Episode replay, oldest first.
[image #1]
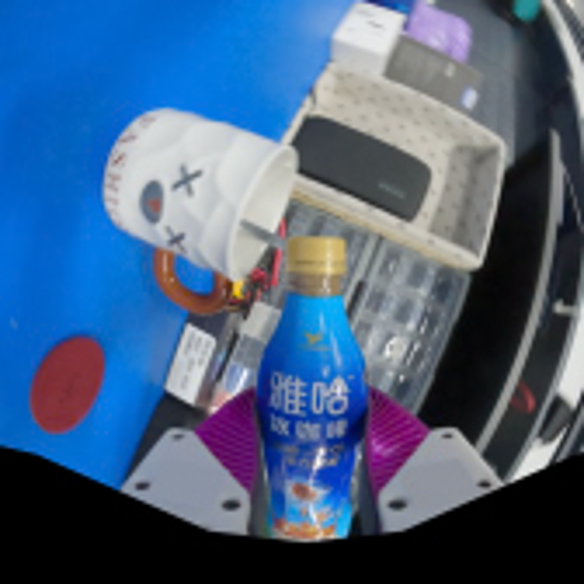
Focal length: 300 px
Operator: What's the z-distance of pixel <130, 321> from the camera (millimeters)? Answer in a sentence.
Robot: It's about 237 mm away.
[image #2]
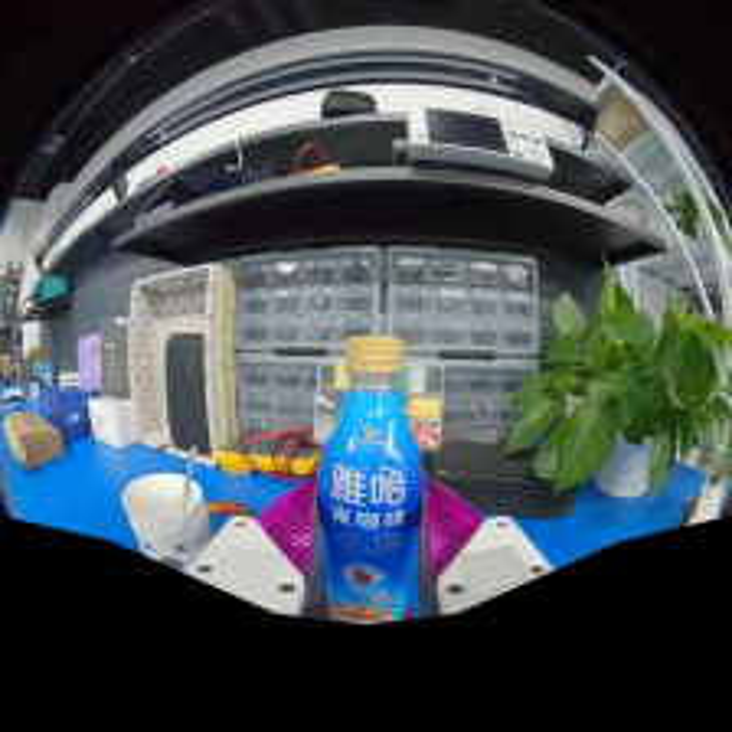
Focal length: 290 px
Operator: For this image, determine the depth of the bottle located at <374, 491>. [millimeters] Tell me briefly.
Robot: Depth: 107 mm.
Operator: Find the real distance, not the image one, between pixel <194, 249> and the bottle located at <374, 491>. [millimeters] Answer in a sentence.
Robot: That's roughly 743 mm.
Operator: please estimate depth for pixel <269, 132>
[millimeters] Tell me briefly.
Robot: 419 mm.
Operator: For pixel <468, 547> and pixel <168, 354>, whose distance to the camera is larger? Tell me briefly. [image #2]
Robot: Probably pixel <168, 354>.
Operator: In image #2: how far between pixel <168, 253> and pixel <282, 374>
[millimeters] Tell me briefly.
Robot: Approximately 482 mm.
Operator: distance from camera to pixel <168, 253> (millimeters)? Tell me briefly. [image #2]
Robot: Around 564 mm.
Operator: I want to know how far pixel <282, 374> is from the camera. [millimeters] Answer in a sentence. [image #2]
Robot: The depth is 502 mm.
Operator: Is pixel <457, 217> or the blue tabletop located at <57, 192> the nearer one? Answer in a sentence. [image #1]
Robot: The blue tabletop located at <57, 192> is nearer the lens.
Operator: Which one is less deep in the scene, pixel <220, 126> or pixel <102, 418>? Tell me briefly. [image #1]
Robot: Pixel <220, 126>, by the look of it.
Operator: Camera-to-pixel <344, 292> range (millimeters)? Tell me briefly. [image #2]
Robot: Looks like 479 mm.
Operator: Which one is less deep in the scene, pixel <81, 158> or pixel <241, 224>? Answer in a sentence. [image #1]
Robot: Pixel <81, 158> sits closer.
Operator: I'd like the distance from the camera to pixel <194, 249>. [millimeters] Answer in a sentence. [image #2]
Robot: The camera is 589 mm from pixel <194, 249>.
